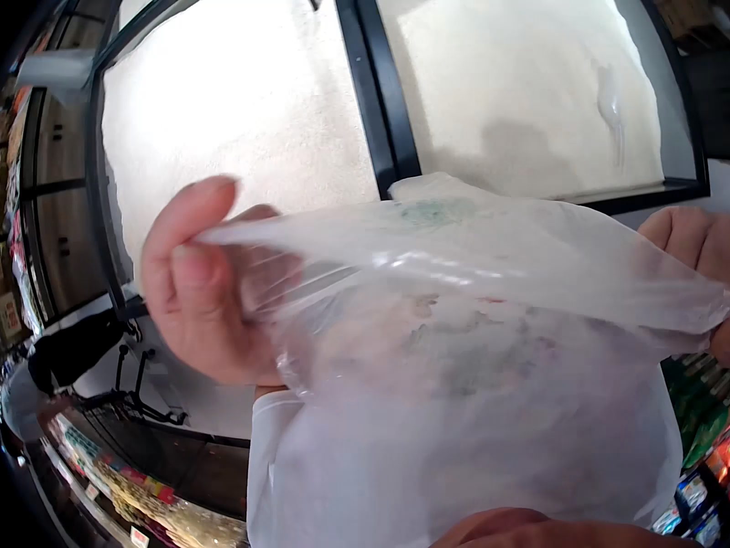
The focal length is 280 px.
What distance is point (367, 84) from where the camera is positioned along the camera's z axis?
0.33m

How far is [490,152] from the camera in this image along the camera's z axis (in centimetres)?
45.6

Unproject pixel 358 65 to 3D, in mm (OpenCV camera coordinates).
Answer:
(-19, -299, 325)

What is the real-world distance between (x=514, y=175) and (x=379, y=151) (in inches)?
11.27

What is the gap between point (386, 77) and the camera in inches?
12.87

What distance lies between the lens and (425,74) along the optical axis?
0.44 meters

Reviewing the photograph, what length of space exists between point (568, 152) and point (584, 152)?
0.05 m

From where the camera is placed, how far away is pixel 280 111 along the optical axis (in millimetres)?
464

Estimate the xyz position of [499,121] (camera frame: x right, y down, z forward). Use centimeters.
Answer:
(25.1, -29.5, 43.9)

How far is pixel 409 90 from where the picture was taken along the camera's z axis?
45.4 cm

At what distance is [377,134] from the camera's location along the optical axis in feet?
1.17

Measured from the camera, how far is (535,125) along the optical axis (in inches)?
16.83

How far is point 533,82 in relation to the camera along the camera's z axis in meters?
0.41

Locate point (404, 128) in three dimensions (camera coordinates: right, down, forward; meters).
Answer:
(0.050, -0.202, 0.350)
